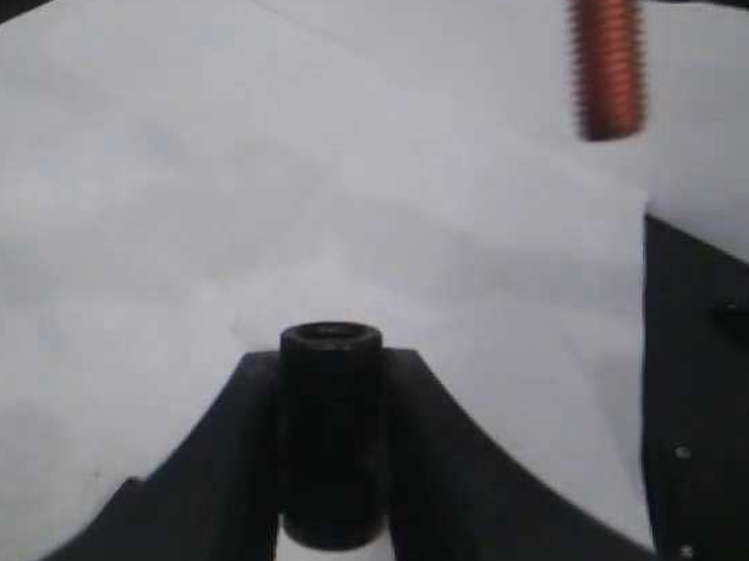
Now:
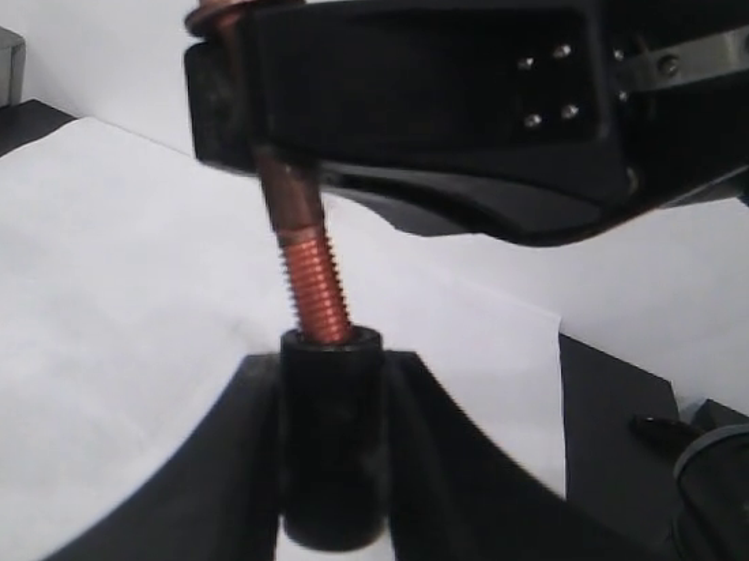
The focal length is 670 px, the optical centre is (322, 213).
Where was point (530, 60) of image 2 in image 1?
moved
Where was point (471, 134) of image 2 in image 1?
moved
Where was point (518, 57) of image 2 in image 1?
moved
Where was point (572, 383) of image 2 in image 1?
[655, 270]
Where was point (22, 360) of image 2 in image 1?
[91, 212]
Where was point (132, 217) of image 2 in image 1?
[198, 68]
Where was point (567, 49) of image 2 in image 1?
moved
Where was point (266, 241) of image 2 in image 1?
[337, 103]
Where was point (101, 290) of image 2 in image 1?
[168, 145]
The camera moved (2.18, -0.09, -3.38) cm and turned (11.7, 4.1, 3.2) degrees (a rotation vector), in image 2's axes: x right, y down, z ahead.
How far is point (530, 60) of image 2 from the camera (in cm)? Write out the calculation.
In image 1: it moved, so can't triangulate
Depth by eye ≈ 13.2 cm
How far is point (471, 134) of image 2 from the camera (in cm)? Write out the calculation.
In image 1: it moved, so can't triangulate
Depth by eye ≈ 12.8 cm
